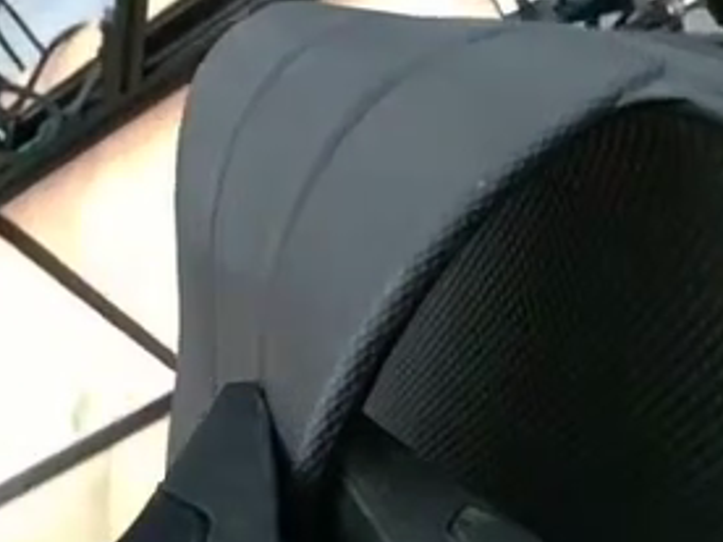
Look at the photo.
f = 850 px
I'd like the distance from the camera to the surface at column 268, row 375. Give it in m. Around 0.099 meters
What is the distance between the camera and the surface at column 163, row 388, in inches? Around 15.3 inches
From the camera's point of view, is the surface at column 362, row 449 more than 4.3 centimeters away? Yes
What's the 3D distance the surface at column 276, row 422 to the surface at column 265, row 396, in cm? Around 0.7 centimeters
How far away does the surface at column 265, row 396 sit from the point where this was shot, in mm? Around 98 millimeters
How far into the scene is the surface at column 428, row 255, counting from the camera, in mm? Around 78 millimeters
